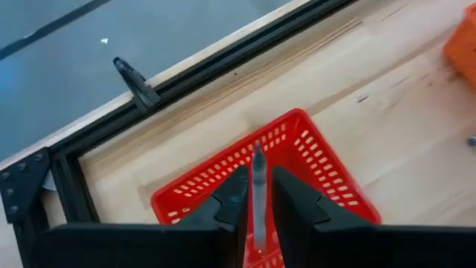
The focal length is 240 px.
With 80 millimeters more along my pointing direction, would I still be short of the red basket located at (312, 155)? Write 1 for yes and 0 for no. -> 1
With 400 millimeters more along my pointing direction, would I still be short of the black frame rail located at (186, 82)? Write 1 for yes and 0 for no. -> 0
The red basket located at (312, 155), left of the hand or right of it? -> Right for the red basket located at (312, 155).
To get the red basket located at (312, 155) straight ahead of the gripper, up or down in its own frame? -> Shift down.
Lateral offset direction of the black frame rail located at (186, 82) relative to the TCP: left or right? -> Left, as far as I can tell.
